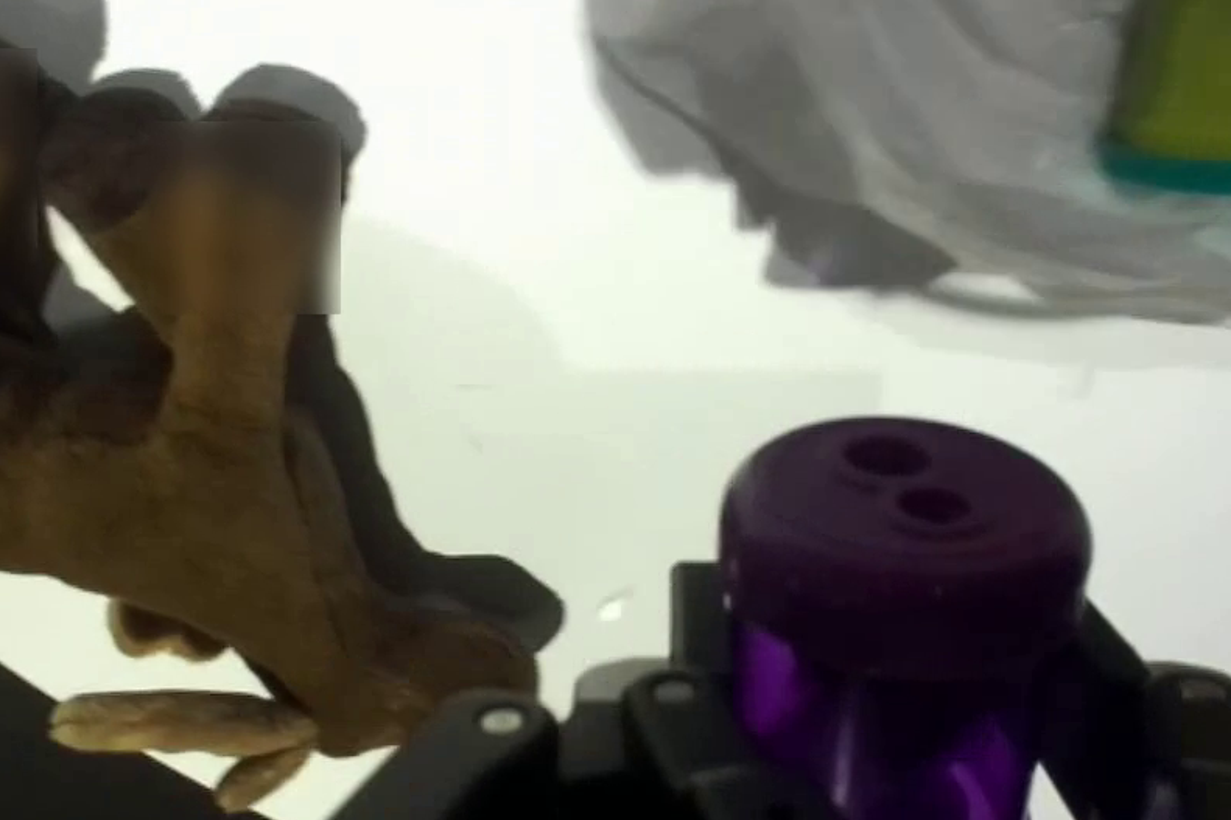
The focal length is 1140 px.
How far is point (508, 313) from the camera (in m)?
0.293
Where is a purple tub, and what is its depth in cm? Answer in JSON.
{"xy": [908, 643], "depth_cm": 12.7}
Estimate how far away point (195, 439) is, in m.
0.249
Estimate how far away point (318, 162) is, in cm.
23.5
